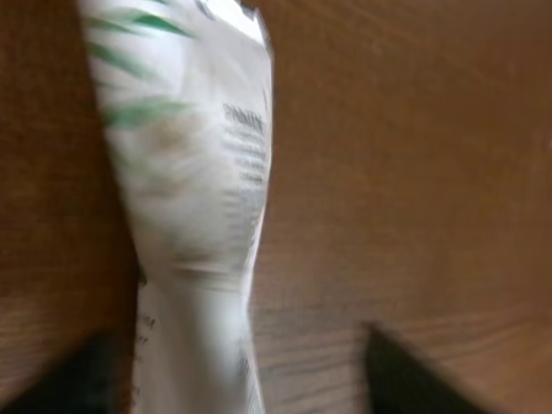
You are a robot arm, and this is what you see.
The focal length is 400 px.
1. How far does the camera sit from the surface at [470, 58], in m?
From the viewpoint of this photo, the surface at [470, 58] is 0.256 m away.
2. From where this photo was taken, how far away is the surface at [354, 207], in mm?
The z-distance from the camera to the surface at [354, 207] is 192 mm.
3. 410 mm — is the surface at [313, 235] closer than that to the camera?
yes
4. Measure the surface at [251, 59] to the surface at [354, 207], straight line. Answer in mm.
Measured point to point, the surface at [251, 59] and the surface at [354, 207] are 106 mm apart.
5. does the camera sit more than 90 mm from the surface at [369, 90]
yes
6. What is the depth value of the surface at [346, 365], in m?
Seen from the camera, the surface at [346, 365] lies at a depth of 0.195 m.
